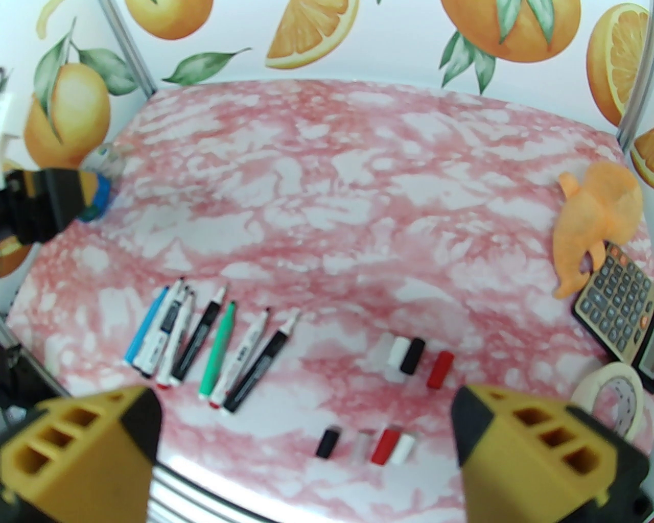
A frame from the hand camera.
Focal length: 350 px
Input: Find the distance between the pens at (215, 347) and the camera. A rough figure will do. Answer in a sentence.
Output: From the viewpoint of this photo, the pens at (215, 347) is 36 cm away.
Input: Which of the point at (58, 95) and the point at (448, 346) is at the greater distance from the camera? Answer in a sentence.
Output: Comparing the point at (448, 346) and the point at (58, 95), the more distant object is the point at (58, 95).
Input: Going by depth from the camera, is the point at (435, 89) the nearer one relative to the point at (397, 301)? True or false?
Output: False
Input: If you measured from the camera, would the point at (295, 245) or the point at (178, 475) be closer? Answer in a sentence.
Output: In the depth comparison of the point at (295, 245) and the point at (178, 475), the closer one is the point at (178, 475).
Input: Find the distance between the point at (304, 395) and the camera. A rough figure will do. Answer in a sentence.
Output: Relative to the camera, the point at (304, 395) sits at a depth of 32 cm.
